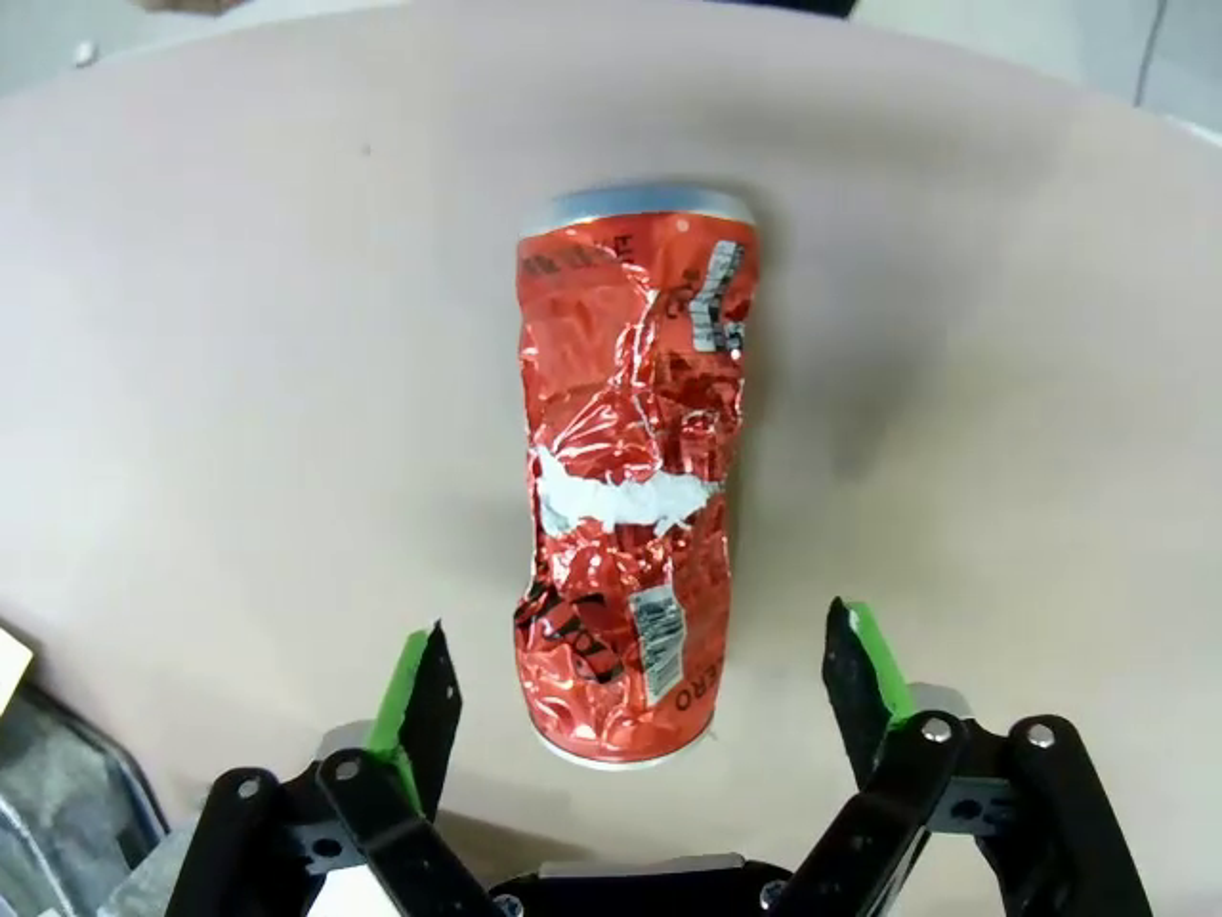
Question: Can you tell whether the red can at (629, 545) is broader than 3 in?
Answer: no

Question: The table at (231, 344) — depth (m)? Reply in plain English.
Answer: Along the camera's viewing axis, the table at (231, 344) is 0.197 m out.

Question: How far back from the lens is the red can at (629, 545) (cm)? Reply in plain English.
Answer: From where the picture was taken, the red can at (629, 545) is about 14.5 cm away.

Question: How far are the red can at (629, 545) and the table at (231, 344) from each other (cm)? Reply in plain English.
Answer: A straight line from the red can at (629, 545) to the table at (231, 344) would be 14.8 cm long.

